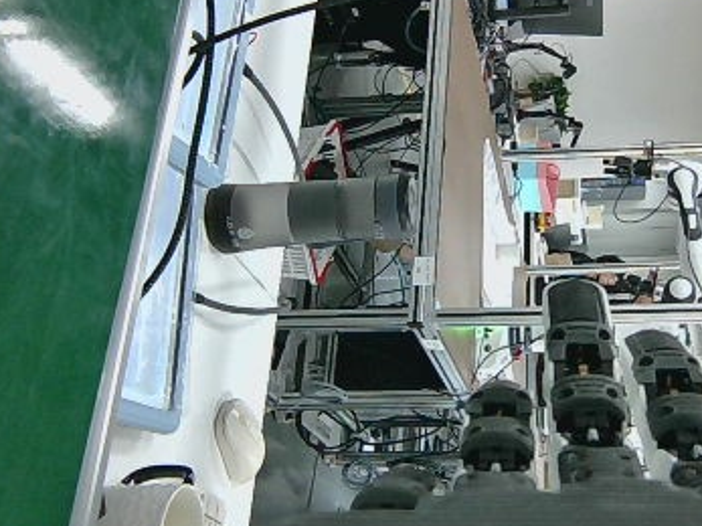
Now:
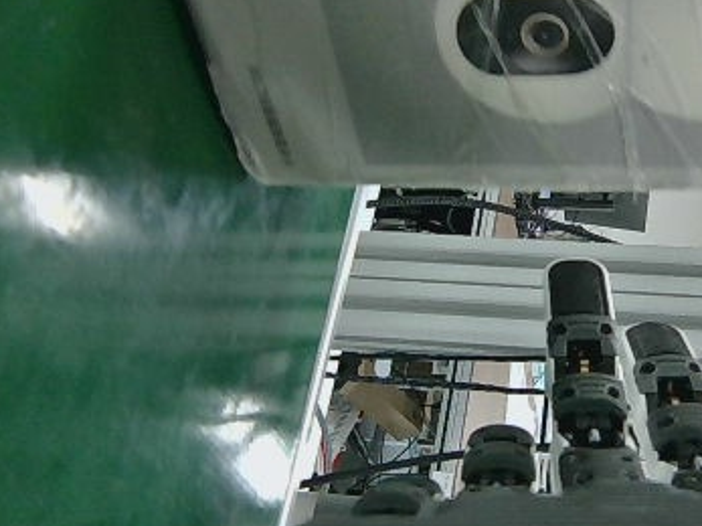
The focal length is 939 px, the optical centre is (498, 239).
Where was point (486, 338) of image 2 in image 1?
out of view
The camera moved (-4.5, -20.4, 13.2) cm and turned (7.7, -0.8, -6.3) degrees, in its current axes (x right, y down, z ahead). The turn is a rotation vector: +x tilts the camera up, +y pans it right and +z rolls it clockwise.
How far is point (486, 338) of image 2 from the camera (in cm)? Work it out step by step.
Match in image 1: out of view, so can't triangulate
Estimated depth ≈ 49.6 cm
